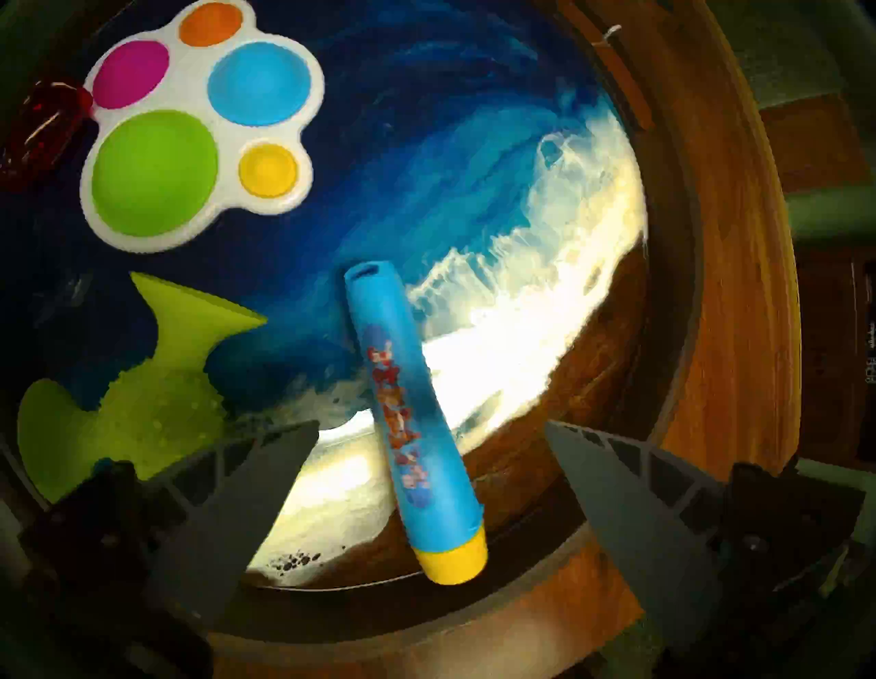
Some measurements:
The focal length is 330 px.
| the blue tube grasp width | 0.029 meters |
| object length the blue tube | 0.135 meters |
| the blue tube distance from viewpoint | 0.139 meters |
| camera-to-yellow cap at column 454, row 566 distance | 0.140 meters |
